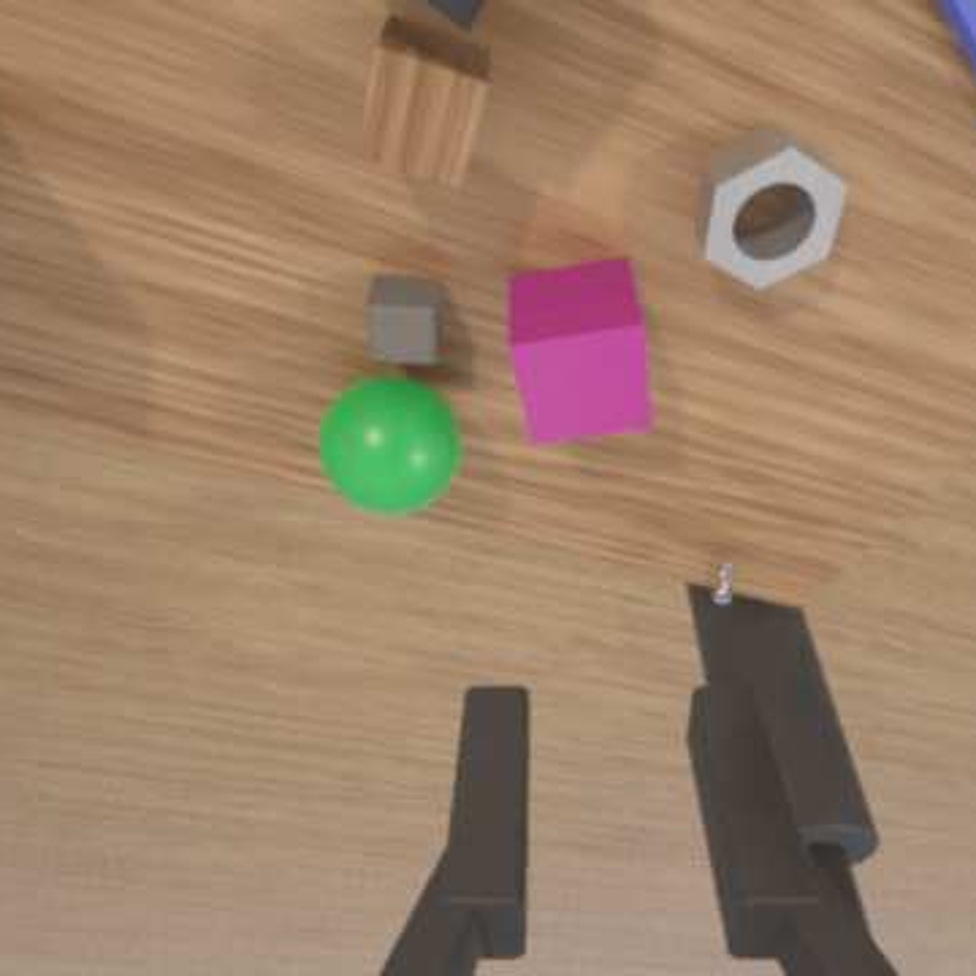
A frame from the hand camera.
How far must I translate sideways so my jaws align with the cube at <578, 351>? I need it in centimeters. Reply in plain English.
Centering the tool tip on the cube at <578, 351> calls for a sideways translation of 0.3 cm to the left.
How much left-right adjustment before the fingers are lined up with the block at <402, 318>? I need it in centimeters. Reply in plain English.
The off-center distance of the block at <402, 318> from the gripper centerline is 5.0 cm to the left.
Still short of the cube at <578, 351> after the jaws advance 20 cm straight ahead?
No.
